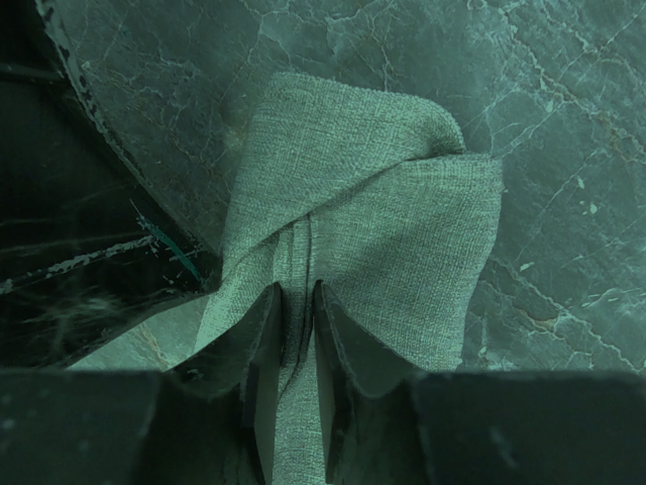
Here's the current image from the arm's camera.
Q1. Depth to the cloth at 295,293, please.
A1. 142mm

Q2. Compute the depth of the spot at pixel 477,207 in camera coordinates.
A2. 135mm

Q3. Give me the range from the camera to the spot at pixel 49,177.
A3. 87mm

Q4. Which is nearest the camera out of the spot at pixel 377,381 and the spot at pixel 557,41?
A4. the spot at pixel 377,381

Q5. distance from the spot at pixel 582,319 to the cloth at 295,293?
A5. 111mm

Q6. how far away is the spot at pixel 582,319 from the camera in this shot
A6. 169mm

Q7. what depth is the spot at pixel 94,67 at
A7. 152mm

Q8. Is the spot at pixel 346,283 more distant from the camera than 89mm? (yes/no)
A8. yes

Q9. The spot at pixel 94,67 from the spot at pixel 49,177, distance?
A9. 86mm

